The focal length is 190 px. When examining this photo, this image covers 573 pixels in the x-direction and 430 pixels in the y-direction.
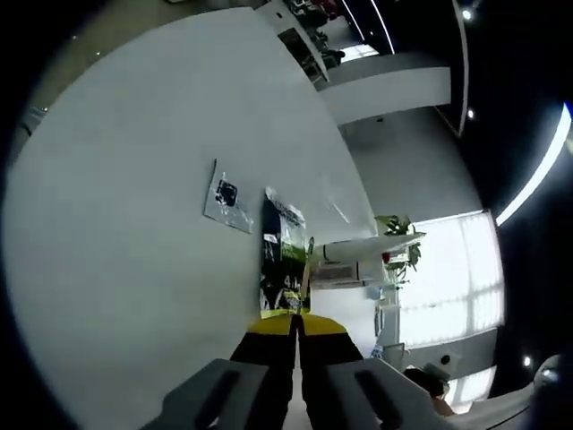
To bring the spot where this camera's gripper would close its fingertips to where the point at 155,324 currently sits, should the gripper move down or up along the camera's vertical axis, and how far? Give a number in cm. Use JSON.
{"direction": "down", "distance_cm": 1.9}

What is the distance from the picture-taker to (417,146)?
2.422 meters

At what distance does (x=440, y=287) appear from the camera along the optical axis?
183.0 cm

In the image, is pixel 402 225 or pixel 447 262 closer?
pixel 402 225

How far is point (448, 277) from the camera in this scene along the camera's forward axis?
1.801 meters

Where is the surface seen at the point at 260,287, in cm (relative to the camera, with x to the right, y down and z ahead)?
(-3.8, 6.6, 19.9)

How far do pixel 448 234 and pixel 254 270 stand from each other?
276.3 cm

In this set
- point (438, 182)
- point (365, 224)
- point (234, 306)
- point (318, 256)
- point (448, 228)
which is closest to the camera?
point (234, 306)

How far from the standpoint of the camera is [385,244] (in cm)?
24.1

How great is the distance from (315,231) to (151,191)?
0.296 metres

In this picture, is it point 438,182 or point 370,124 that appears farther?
point 370,124

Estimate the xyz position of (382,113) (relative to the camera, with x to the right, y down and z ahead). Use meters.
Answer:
(1.284, -1.660, 2.187)

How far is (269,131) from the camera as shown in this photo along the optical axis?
27.9 cm

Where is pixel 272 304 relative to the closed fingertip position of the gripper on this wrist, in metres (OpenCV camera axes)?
(-0.023, 0.037, 0.076)

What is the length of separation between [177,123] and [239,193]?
0.103 metres

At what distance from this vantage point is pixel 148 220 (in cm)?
10.7

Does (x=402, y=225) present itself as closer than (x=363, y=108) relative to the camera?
Yes

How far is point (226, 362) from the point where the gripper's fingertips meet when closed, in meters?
0.074

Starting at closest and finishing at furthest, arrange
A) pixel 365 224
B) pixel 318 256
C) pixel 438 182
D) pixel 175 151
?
1. pixel 175 151
2. pixel 318 256
3. pixel 365 224
4. pixel 438 182

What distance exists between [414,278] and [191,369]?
2611mm

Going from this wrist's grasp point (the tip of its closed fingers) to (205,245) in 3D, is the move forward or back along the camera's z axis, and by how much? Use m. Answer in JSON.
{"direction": "forward", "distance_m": 0.027}

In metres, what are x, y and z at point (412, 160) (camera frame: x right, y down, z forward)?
(1.844, -1.038, 2.429)

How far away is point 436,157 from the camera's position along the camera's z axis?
2.230 metres

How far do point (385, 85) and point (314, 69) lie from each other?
132.5cm

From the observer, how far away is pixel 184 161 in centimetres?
14.1

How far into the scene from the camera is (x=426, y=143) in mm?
2353

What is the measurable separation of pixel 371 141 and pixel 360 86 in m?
1.166
